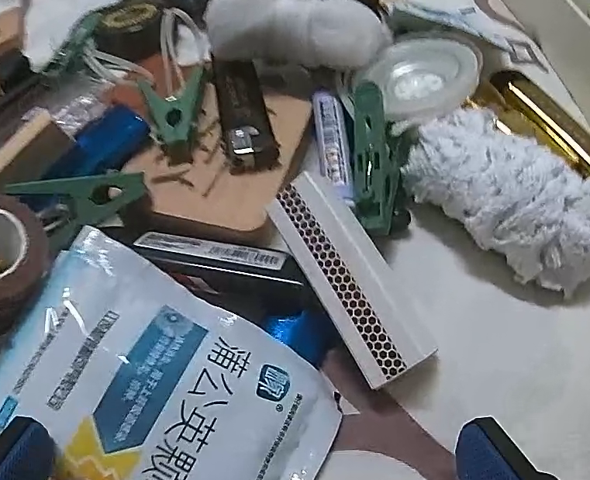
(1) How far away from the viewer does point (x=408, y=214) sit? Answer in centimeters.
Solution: 16.3 cm.
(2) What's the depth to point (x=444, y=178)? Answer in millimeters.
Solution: 150 mm.
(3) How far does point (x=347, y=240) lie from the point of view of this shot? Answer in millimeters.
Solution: 132 mm.
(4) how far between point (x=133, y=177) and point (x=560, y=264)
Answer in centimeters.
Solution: 14.4 cm.
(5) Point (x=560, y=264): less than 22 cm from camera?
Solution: Yes.
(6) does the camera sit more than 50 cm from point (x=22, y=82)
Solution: No.
